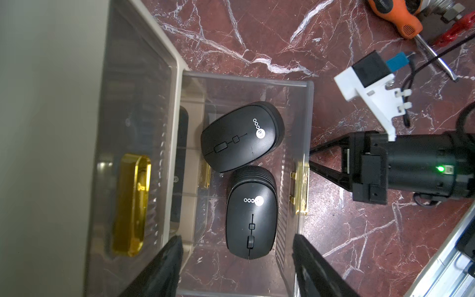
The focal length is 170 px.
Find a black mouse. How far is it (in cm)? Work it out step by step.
Location: (251, 208)
Opposite edges: (249, 258), (253, 166)
Size in the image = √((253 − 249)² + (258 − 166)²) = 92 px
Actual size ≈ 9.7 cm
Depth = focal length × actual size / size in the image = 170 × 9.7 / 92 = 17.9 cm
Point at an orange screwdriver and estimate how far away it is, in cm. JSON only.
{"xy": [394, 12], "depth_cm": 25.9}
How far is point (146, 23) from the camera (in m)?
0.09
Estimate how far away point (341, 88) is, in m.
0.20
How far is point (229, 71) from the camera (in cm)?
29.7
